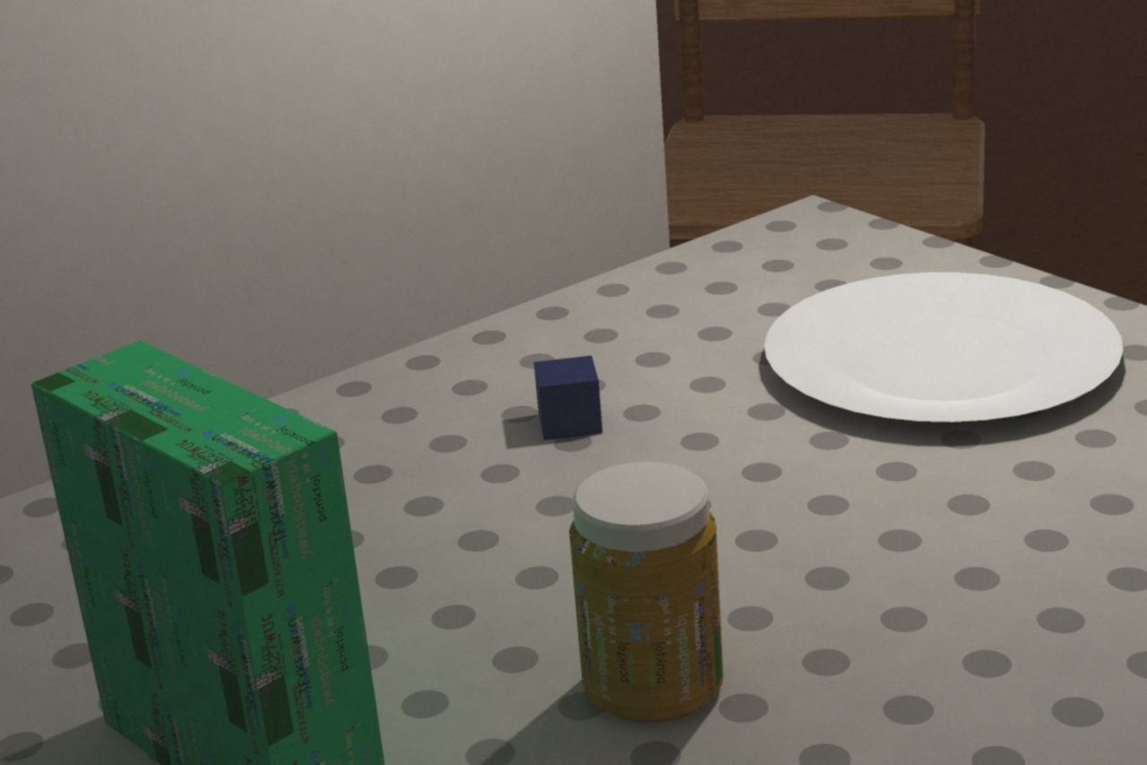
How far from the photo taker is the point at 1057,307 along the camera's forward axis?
4.399 ft

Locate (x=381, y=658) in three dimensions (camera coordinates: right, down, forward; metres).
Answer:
(-0.103, 0.148, 1.034)

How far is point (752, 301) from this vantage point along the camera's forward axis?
4.660ft

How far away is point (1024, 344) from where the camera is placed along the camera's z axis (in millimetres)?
1312

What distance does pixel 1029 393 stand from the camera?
123.2 centimetres

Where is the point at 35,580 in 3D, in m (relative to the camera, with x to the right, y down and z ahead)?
(-0.315, 0.116, 1.135)

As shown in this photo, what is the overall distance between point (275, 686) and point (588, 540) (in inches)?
6.64

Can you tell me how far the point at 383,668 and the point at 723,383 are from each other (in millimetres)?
373

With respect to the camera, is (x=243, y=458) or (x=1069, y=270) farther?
(x=1069, y=270)

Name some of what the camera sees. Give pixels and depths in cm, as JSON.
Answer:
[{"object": "cube", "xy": [568, 398], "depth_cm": 123.6}, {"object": "plate", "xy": [944, 347], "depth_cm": 131.8}]

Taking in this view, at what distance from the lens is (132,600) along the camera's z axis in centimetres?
91.7

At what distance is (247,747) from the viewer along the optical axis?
34.71 inches

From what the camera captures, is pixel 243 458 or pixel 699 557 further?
pixel 699 557

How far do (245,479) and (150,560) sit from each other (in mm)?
99

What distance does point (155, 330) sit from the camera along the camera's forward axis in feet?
4.918

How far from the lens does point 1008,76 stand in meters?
4.339

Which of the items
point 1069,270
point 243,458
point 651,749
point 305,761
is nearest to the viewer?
point 243,458

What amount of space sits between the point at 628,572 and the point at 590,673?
73 mm
